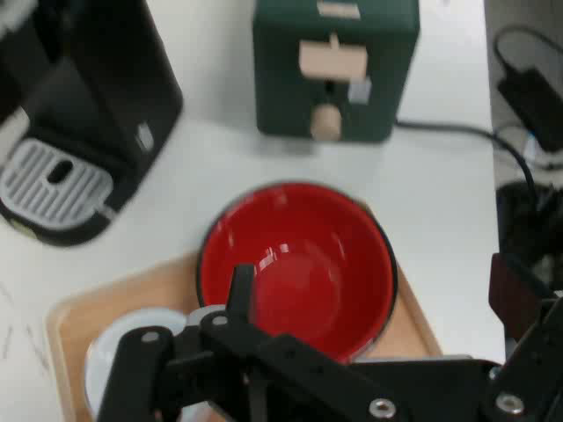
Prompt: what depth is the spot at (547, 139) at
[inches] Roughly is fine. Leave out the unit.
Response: 45

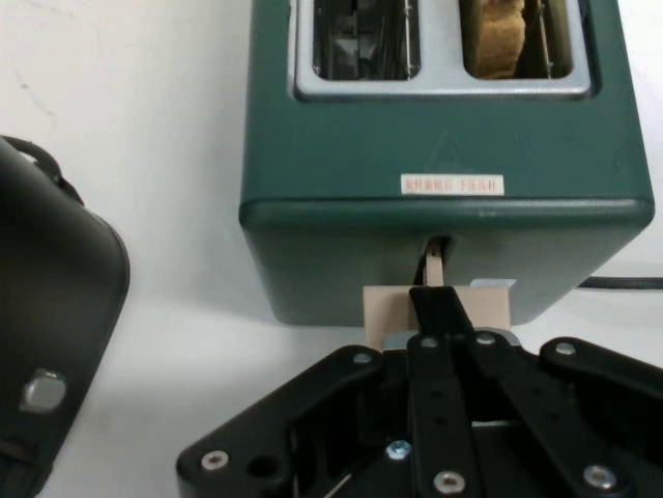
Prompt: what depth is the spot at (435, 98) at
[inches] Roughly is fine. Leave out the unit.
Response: 8

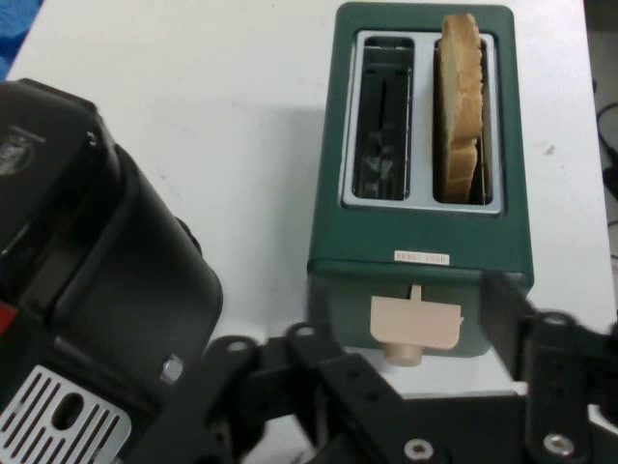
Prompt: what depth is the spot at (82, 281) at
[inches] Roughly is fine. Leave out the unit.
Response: 12

